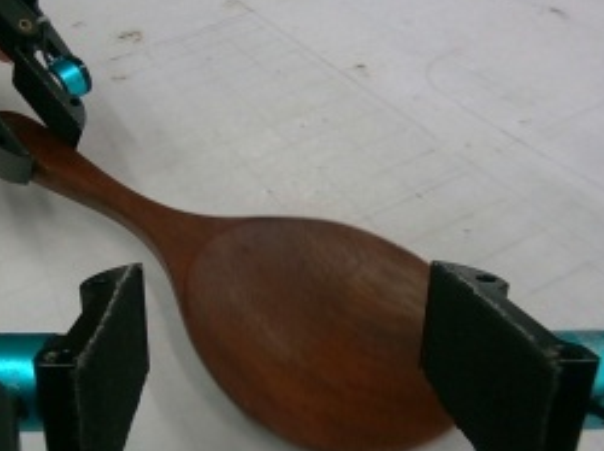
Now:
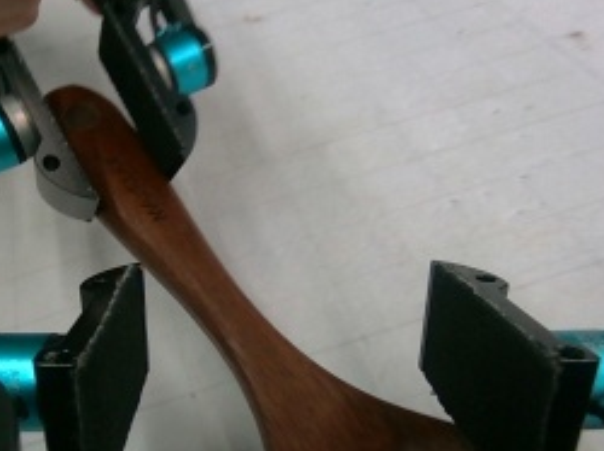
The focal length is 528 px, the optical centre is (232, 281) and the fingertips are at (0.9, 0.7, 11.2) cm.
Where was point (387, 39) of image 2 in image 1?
[224, 83]
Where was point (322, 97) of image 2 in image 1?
[173, 130]
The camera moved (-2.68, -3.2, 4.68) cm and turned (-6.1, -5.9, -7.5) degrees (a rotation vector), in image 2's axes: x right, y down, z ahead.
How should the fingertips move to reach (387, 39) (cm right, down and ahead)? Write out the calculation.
Match in image 1: (224, 83)
Lens distortion: small
With the camera's turn undone = (224, 83) rotated by (6.1, 5.9, 7.5) degrees = (311, 19)
Shift in x = 311 - 387 = -76 px
Pixels from centre = 311 - 232 = 79 px
Depth = (focal length · move right - pixels from centre · move ahead) / shift = (528 · (-2.68) - 79 · 4.68) / (-76) = (-1415.04 - 369.72) / (-76) = -1784.76 / (-76) = 23.5 cm
Right of the camera = (x - centre x) · depth / focal length = (387 - 232) · 23.5 / 528 = 6.9 cm
Down from the camera = (y - centre y) · depth / focal length = (39 - 281) · 23.5 / 528 = -10.8 cm
Offset = (right, down, depth) - fingertips = (6.9, -10.8, 23.5) - (0.9, 0.7, 11.2) = (6.0, -11.5, 12.3) cm
Would closing now pinch that exact spot? no
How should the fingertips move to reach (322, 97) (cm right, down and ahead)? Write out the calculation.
Match in image 1: (173, 130)
Lens distortion: small
With the camera's turn undone = (173, 130) rotated by (6.1, 5.9, 7.5) degrees = (251, 65)
Shift in x = 251 - 322 = -71 px
Pixels from centre = 251 - 232 = 19 px
Depth = (focal length · move right - pixels from centre · move ahead) / shift = (528 · (-2.68) - 19 · 4.68) / (-71) = (-1415.04 - 88.92) / (-71) = -1503.96 / (-71) = 21.2 cm
Right of the camera = (x - centre x) · depth / focal length = (322 - 232) · 21.2 / 528 = 3.6 cm
Down from the camera = (y - centre y) · depth / focal length = (97 - 281) · 21.2 / 528 = -7.4 cm
Offset = (right, down, depth) - fingertips = (3.6, -7.4, 21.2) - (0.9, 0.7, 11.2) = (2.7, -8.1, 10.0) cm
Would closing now pinch that exact spot? no
